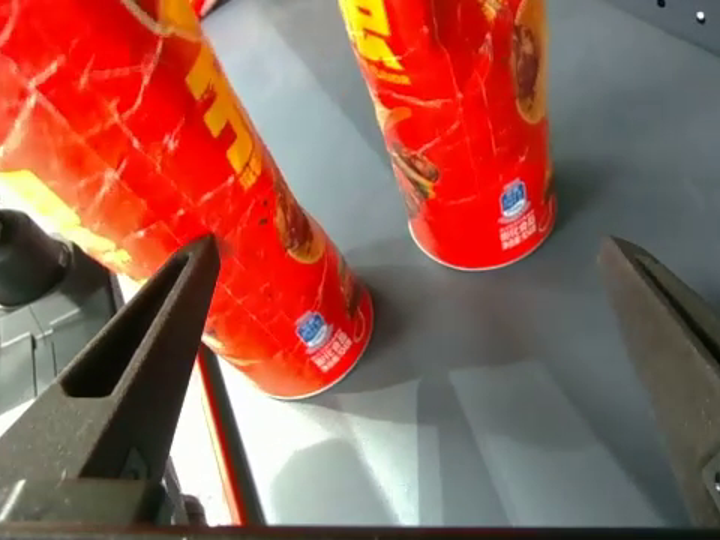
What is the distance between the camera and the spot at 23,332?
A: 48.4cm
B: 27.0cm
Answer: A
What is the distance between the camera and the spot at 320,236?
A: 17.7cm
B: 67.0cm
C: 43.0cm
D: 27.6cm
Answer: A
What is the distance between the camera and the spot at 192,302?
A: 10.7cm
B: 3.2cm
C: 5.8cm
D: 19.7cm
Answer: A
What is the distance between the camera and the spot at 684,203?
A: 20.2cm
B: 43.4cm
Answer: A
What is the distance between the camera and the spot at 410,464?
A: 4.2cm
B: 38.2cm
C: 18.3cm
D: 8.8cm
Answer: C
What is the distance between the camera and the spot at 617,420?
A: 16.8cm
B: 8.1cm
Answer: A
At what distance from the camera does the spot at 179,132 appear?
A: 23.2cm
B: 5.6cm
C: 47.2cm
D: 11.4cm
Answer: D
